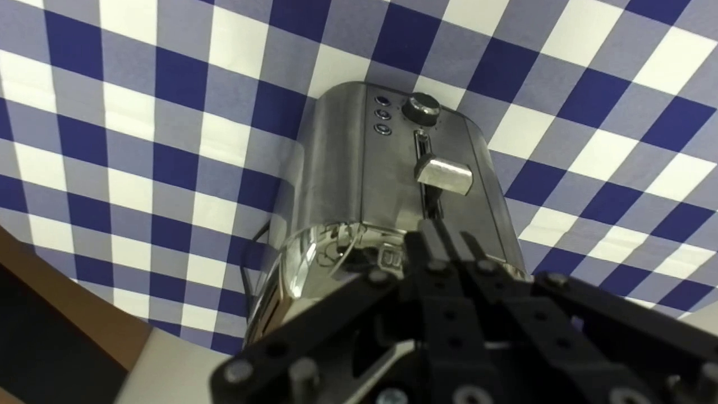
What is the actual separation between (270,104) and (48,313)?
72.0 centimetres

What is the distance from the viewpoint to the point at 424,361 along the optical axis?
8.9 centimetres

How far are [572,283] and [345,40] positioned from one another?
24.1 centimetres

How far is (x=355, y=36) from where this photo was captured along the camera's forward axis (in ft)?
0.98

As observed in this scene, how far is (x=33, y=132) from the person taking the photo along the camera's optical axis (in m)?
0.35

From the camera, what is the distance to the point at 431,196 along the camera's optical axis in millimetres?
217

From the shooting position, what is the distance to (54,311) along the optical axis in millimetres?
773

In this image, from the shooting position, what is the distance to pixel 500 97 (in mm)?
322

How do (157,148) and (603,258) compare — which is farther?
(603,258)

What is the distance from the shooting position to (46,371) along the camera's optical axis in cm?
73.3

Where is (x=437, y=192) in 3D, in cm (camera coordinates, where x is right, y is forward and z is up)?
(4.1, 21.7, 0.6)

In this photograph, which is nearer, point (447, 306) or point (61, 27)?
point (447, 306)

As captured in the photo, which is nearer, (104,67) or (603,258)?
(104,67)

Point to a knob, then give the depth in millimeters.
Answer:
(422,109), 276 millimeters

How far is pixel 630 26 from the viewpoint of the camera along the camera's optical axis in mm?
288

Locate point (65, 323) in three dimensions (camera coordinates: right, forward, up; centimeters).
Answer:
(-55.9, 78.4, -22.8)

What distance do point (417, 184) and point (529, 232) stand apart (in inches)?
8.85

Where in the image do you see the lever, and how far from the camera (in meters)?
(445, 175), 0.207 meters

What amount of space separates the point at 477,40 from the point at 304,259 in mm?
208
